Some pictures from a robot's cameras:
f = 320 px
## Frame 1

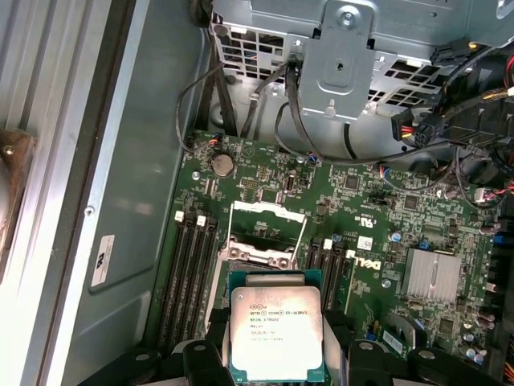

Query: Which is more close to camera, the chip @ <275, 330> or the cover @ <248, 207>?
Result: chip
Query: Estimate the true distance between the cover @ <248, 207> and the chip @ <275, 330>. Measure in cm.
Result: 16.9
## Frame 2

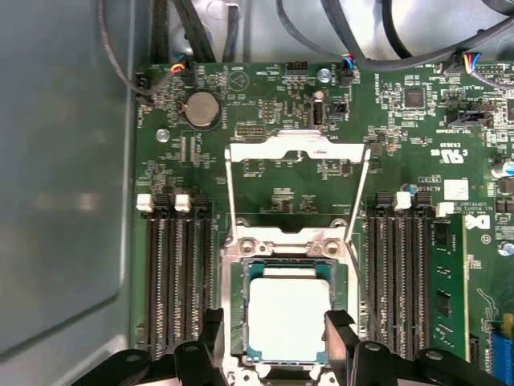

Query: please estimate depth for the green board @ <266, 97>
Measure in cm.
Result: 18.6
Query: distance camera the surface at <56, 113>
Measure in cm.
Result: 12.2
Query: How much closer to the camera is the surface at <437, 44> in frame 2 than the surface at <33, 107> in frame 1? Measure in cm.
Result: 13.4
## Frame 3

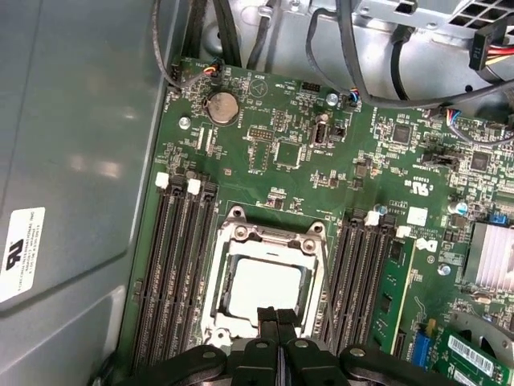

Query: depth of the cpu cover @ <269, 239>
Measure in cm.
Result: 21.1
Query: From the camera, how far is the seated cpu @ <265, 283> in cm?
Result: 20.8
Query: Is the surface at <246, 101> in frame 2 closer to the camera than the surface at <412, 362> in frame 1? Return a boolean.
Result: False
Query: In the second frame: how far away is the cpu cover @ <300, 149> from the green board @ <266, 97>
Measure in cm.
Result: 6.8
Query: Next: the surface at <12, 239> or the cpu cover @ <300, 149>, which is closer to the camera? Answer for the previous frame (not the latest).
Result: surface at <12, 239>
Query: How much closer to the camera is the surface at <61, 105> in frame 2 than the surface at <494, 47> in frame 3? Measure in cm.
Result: 5.3
